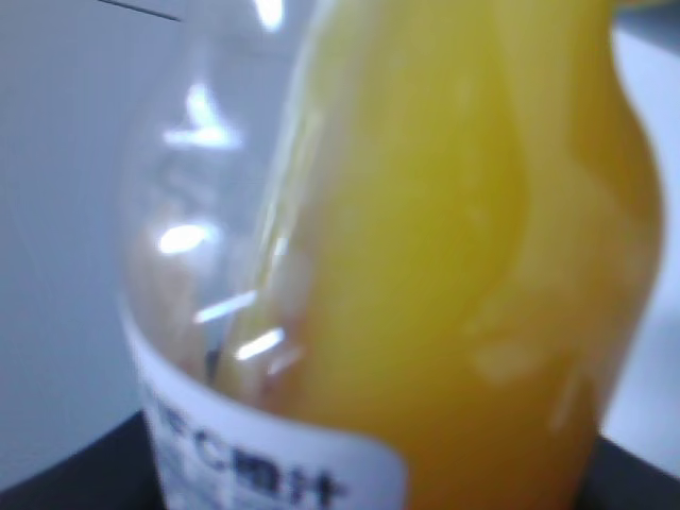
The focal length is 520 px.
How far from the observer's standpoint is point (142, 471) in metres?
0.069

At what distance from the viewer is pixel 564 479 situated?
0.223 ft

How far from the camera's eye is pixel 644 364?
7.04 inches

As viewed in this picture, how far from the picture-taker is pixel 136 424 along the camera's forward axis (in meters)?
0.082

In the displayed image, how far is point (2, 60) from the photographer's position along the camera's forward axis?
342 mm

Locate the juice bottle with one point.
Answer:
(445,267)

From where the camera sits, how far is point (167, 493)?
70 millimetres
